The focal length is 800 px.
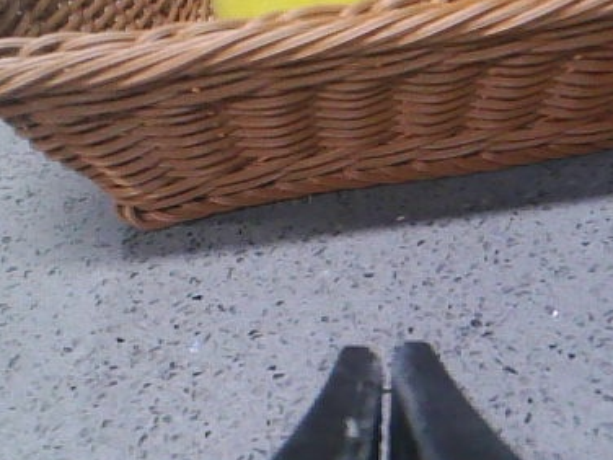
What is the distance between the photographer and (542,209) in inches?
8.62

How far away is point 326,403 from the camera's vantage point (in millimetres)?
93

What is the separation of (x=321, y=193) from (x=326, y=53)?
0.234 ft

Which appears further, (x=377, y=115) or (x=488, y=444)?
(x=377, y=115)

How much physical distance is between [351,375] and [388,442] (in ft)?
0.04

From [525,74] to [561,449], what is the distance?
0.305 ft

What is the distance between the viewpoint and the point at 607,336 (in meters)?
0.18

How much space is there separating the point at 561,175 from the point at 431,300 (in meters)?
0.06

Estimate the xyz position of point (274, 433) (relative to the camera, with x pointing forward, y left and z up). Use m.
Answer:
(0.175, 0.007, -0.043)

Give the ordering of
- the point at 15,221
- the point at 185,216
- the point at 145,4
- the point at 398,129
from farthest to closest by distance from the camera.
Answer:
the point at 145,4 → the point at 15,221 → the point at 185,216 → the point at 398,129

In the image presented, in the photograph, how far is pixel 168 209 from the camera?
24.0cm

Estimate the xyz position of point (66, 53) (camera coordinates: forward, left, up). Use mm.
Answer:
(190, 55, 41)

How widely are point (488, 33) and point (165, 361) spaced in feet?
0.36

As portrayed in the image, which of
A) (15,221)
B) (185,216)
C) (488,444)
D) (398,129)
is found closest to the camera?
(488,444)

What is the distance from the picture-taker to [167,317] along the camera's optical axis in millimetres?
213

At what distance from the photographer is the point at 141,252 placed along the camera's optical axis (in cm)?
23.9

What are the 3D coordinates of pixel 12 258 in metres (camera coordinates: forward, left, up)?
(0.249, 0.087, -0.008)

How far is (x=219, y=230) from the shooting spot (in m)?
0.24

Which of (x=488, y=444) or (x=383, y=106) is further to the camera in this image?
(x=383, y=106)

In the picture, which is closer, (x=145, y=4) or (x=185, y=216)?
(x=185, y=216)

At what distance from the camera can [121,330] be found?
213 mm

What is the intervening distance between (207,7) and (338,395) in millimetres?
307

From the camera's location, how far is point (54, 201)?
27.1 cm
